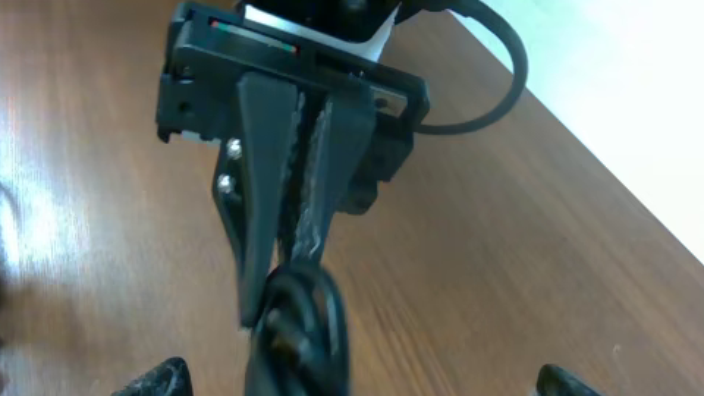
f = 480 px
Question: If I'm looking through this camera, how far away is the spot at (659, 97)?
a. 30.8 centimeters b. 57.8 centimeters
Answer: b.

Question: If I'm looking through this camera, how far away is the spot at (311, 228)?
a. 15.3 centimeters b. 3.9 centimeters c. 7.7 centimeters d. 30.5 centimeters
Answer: a.

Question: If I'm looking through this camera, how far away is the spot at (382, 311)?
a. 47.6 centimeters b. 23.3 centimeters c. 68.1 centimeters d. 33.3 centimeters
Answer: a.

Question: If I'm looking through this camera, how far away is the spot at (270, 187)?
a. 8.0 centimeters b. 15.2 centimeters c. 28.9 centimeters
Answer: b.

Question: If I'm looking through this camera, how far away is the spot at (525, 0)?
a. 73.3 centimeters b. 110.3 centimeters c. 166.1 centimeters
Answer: a.

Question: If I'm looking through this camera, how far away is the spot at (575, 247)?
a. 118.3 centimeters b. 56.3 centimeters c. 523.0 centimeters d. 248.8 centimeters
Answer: b.

